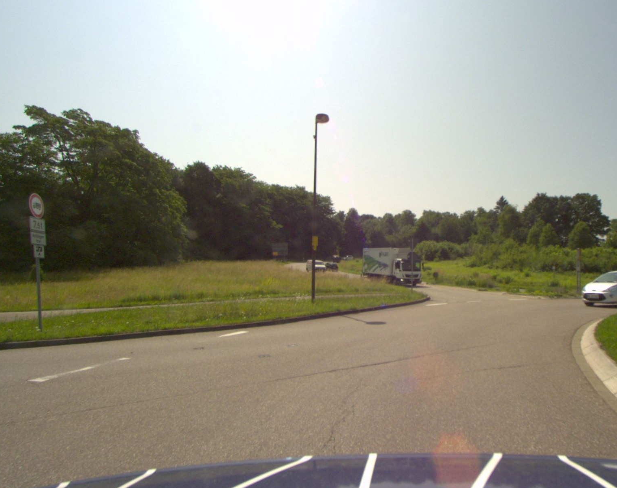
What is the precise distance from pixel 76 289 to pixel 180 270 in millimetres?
13303

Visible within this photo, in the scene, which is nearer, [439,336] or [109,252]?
[439,336]

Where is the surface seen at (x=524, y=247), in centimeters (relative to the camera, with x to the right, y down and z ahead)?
(3444, 52, 5328)

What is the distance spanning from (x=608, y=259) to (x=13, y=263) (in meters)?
66.4

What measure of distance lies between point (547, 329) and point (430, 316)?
4165mm

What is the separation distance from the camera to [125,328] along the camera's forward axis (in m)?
11.3

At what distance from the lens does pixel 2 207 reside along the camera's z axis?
1863 inches

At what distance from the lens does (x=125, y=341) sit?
368 inches

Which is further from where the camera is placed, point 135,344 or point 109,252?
point 109,252

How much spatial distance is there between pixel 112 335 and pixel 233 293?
1176 cm

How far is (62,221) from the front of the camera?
50913 mm

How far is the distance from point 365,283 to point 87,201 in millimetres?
42293

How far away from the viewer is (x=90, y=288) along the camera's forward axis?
2767cm

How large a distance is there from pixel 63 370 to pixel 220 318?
4613 millimetres

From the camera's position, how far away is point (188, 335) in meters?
10.3

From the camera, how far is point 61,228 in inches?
1952

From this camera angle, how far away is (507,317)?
1111 cm

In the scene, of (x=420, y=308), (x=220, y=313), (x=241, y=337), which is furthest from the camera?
(x=420, y=308)

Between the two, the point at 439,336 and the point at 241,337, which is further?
the point at 241,337

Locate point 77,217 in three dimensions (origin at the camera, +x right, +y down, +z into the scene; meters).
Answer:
(-28.96, -3.06, 54.60)

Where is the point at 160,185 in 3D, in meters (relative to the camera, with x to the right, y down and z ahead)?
(-21.32, -8.48, 61.79)

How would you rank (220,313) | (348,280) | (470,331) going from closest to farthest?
(470,331) < (220,313) < (348,280)

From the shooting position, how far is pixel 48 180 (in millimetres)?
48364
